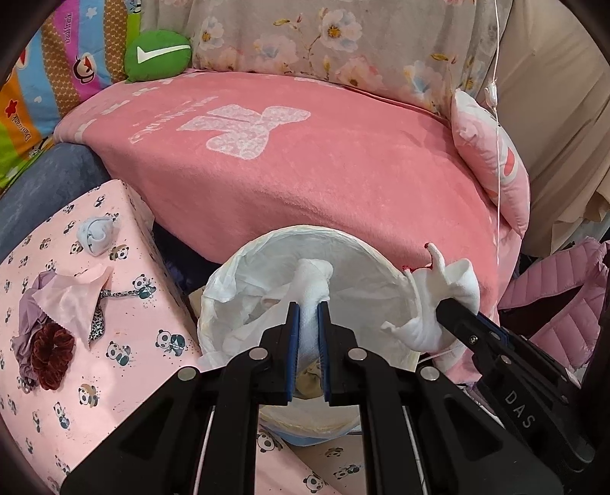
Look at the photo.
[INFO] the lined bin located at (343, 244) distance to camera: 31.4 cm.
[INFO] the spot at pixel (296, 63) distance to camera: 69.7 cm.
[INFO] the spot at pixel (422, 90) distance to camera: 62.1 cm.
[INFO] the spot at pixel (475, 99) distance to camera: 53.3 cm.
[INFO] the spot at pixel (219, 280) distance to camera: 23.4 cm.
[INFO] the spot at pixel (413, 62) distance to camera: 54.7 cm.
